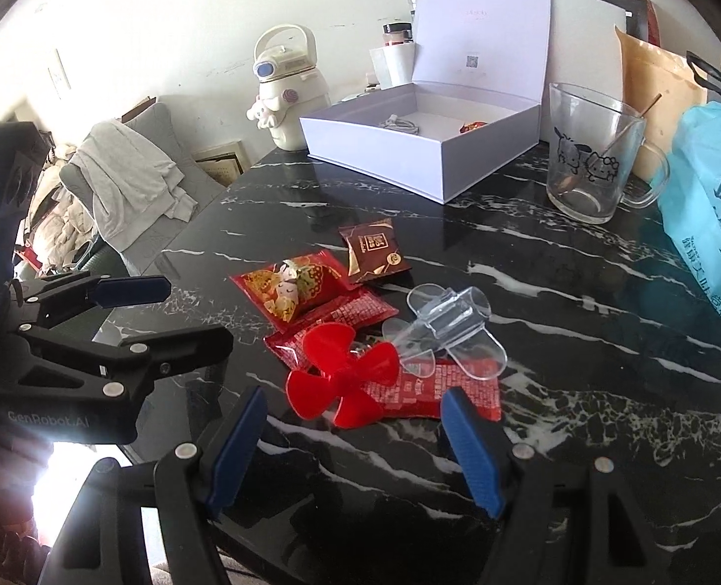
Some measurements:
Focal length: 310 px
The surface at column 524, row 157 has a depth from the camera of thirty centimetres.
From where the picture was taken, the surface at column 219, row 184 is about ninety-two centimetres away.
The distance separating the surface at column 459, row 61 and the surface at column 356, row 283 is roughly thirty-nine centimetres.
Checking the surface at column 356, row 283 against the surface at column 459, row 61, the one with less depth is the surface at column 356, row 283.
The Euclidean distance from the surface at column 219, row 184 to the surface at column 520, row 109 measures ninety-three centimetres.
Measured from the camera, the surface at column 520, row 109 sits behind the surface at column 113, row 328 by eight centimetres.
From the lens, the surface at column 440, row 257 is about twenty-one centimetres away.
